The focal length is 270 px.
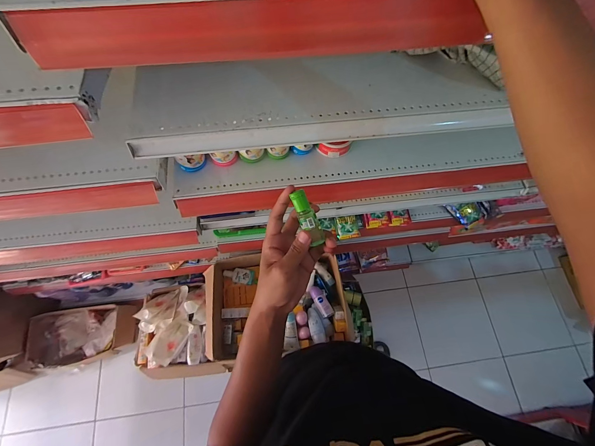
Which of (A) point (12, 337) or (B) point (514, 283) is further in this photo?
(B) point (514, 283)

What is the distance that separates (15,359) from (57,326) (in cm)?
17.4

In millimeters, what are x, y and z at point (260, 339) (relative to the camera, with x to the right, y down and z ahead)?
(-48, 151, 345)

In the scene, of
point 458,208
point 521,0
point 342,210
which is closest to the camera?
point 521,0

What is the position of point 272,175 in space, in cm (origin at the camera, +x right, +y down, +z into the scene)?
(-5.0, -9.4, 52.7)

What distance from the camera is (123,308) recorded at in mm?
1264

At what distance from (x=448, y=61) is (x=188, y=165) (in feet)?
1.570

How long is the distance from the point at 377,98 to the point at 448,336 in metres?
1.451

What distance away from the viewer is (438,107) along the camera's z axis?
40.1 cm

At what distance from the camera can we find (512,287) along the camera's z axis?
1.367 metres

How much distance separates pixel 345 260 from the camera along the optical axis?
4.528 ft

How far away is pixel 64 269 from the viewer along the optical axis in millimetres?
1008

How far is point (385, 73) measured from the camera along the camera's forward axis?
42.4 cm

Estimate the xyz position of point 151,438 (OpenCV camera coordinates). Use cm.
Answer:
(-79.5, 117.4, 145.8)

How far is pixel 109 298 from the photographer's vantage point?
129.1 cm

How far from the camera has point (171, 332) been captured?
100.8cm

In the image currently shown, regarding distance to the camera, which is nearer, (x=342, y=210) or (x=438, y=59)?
(x=438, y=59)

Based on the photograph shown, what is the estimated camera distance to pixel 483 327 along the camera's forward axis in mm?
1420

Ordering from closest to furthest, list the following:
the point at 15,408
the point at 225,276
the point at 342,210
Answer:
the point at 342,210 < the point at 225,276 < the point at 15,408

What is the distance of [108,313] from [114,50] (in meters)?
1.473

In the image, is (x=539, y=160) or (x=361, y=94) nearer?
(x=539, y=160)

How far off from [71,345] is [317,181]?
4.845ft

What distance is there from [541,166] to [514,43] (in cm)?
10.6
